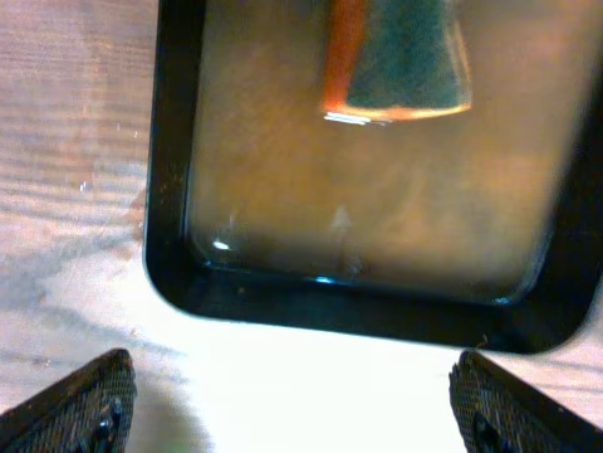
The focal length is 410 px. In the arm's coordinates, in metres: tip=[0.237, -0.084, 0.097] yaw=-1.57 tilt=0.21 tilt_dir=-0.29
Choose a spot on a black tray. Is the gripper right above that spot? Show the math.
Black tray: pixel (529, 325)
Spot straight below the gripper: (278, 241)
Error right in the image ≈ 0.117 m
Error up in the image ≈ -0.034 m
Image right, in the arm's axes = (cos(yaw), sin(yaw)) = (cos(-1.57), sin(-1.57)) = (0.001, -1.000)
Image up, in the arm's axes = (-sin(yaw), cos(yaw)) = (1.000, 0.001)
Move = error right × image right + error up × image up = 0.117 × (0.001, -1.000) + (-0.034) × (1.000, 0.001) = (-0.034, -0.117) m
Target = tip + move = (0.237, -0.084) + (-0.034, -0.117) = (0.203, -0.201) m
Length of the move = √((-0.034)² + (-0.117)²) = 0.122 m
Lined up (within 0.02 m)? 0.122 ≥ 0.02, so no
